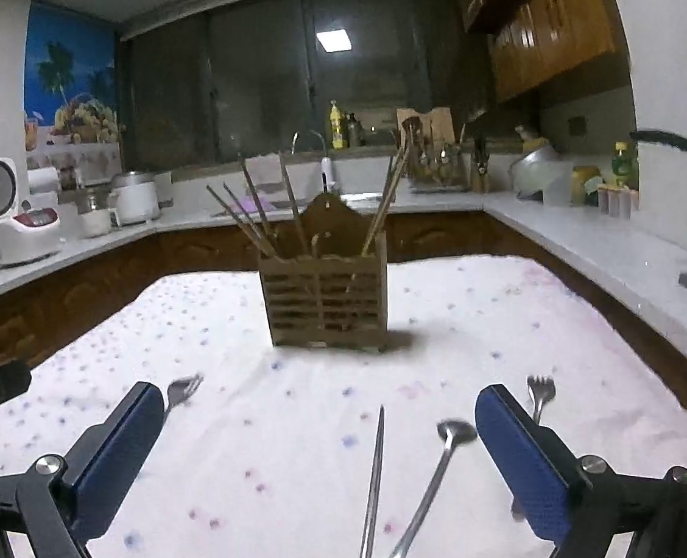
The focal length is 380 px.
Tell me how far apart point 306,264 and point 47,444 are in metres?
0.351

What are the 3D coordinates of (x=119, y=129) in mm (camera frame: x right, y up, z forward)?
(-1525, 1040, 2108)

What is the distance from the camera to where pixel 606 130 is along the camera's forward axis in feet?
3.752

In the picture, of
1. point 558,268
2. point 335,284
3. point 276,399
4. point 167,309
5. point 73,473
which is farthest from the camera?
point 558,268

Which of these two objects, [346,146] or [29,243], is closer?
[29,243]

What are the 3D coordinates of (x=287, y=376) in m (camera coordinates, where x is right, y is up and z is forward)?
(-0.060, -0.105, 0.395)

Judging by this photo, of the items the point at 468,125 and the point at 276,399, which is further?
the point at 468,125

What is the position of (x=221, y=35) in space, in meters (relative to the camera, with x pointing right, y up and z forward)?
(-0.750, 1.571, 1.949)

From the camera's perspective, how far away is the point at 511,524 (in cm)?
18.6

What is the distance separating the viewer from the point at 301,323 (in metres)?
0.451

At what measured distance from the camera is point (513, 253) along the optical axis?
99.5 cm

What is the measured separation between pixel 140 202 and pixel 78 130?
0.739m

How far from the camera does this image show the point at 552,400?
0.988ft

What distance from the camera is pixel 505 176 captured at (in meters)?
1.773

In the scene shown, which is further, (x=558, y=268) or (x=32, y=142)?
(x=32, y=142)

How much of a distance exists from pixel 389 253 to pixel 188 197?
4.378ft

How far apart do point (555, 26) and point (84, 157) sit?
97.09 inches

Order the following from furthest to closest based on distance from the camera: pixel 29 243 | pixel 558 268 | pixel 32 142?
1. pixel 32 142
2. pixel 29 243
3. pixel 558 268

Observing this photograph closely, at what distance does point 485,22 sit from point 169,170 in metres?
2.006

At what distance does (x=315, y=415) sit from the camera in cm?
32.9

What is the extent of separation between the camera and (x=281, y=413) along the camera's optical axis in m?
0.332

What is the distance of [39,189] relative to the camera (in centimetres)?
136.8

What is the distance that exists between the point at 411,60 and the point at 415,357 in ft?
6.517
